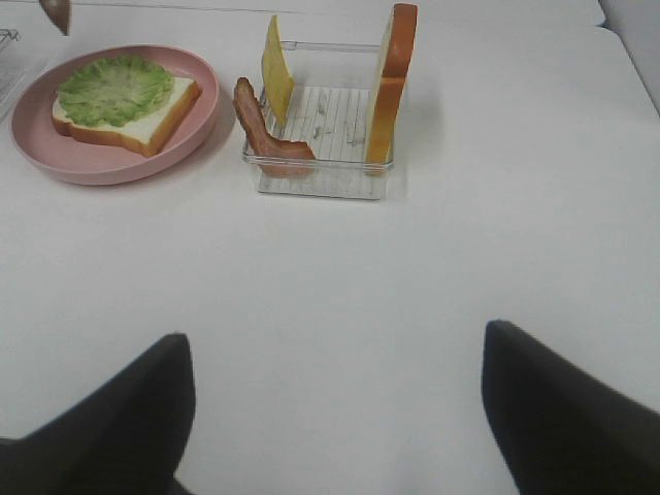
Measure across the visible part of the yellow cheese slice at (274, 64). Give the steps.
Physical span ≈ 9.0 cm
Edges: (268, 29), (285, 118)
Span in pixels = √((285 − 268)² + (118 − 29)²) = 91 px
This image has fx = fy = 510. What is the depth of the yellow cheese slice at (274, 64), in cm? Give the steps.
Depth = focal length × physical span ÷ span in pixels = 510 × 9.0 ÷ 91 = 50.4 cm
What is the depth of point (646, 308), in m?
0.400
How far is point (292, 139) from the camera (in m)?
0.532
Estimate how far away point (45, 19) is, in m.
0.689
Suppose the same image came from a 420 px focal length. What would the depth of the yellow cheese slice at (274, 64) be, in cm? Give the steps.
Depth = focal length × physical span ÷ span in pixels = 420 × 9.0 ÷ 91 = 41.5 cm
